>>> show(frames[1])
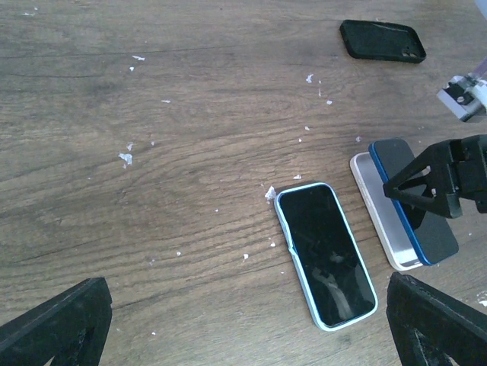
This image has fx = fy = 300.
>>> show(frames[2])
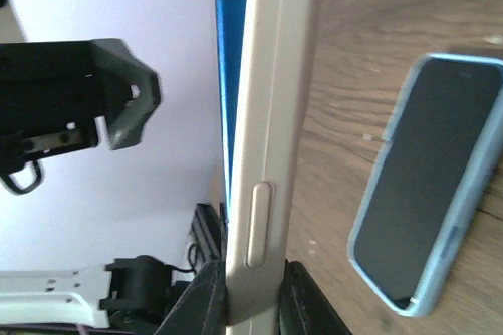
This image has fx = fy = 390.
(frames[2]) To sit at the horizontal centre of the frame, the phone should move left.
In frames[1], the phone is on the right.
